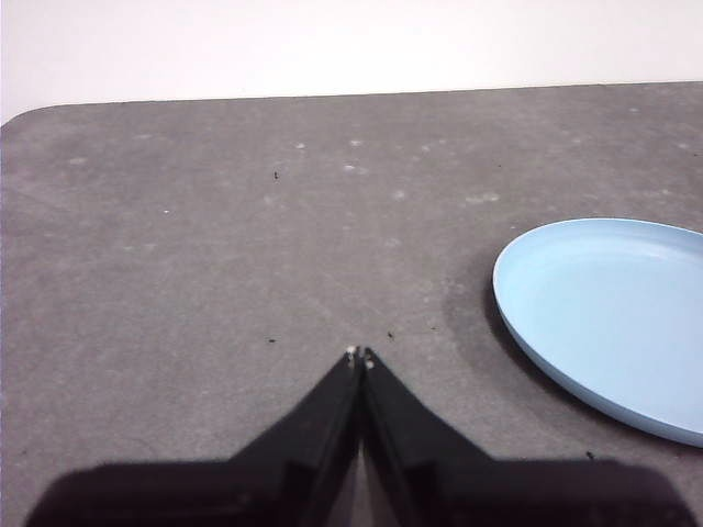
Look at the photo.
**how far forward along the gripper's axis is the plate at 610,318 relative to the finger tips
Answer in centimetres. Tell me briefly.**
17.1cm from the fingertips.

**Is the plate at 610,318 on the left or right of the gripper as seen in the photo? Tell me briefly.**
Right for the plate at 610,318.

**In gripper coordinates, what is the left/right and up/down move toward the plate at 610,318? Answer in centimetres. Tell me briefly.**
Move 15.9cm to the right and 7.2cm down.

